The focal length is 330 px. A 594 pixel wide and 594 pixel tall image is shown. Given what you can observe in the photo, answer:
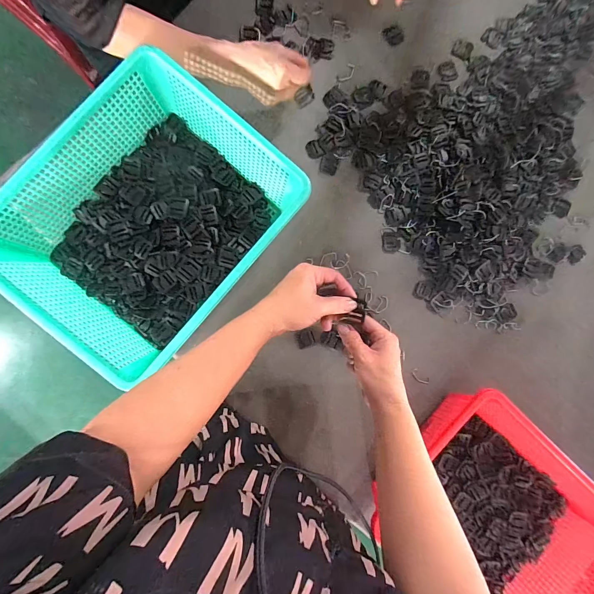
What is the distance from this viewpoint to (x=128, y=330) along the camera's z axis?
0.526 meters

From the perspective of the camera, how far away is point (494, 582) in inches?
21.79

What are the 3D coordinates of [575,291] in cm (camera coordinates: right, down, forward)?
(51.9, -1.0, 60.9)

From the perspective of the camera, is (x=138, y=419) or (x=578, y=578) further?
(x=578, y=578)

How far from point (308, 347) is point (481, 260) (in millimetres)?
343

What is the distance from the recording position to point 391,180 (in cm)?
58.1

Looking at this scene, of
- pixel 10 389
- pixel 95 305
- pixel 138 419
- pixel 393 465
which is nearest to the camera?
pixel 138 419

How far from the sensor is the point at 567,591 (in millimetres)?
554

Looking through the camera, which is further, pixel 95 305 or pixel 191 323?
pixel 95 305

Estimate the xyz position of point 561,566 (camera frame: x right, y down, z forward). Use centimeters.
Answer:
(45.9, 46.8, 56.7)

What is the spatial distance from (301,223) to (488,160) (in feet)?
1.158

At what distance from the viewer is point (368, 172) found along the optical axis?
1.917ft

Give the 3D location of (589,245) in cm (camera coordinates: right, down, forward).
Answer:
(54.4, -9.5, 60.9)

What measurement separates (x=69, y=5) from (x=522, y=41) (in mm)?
760

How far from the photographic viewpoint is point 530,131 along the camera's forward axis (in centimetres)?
59.5

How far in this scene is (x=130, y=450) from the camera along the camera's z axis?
275 millimetres

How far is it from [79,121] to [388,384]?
0.525 m

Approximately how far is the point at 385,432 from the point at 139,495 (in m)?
0.248

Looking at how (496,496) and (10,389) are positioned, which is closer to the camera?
(496,496)

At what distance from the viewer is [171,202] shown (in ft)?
1.736

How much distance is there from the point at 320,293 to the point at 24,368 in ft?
4.325

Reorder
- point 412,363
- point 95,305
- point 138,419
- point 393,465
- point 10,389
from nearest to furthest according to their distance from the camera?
point 138,419
point 393,465
point 95,305
point 412,363
point 10,389

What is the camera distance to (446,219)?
566 mm
